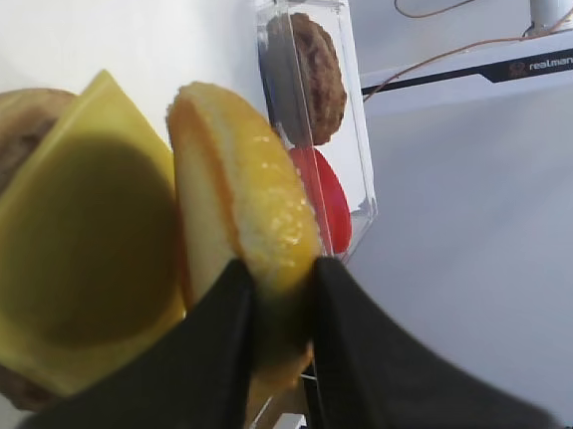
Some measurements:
Query: Tell me how far into the scene the cheese slice at (72, 251) sits, measured from the camera. In inches, please. Just the number.
Result: 5.5
Query: What's the depth of pixel (527, 288) in this frame? In inches, please. Just the number.
Result: 68.2
Query: camera to pixel (298, 251) longer than camera to pixel (267, 68)? Answer yes or no.
Result: No.
Query: Pixel (128, 349) is how far from pixel (267, 68)? In inches, please. Just the number.
Result: 8.7
Query: how far away is pixel (111, 92) from the camera in this shot
In inches, please. Just the number.
Result: 6.1
Query: Which has more distance from the camera: pixel (128, 349) or pixel (267, 302)?
Result: pixel (128, 349)
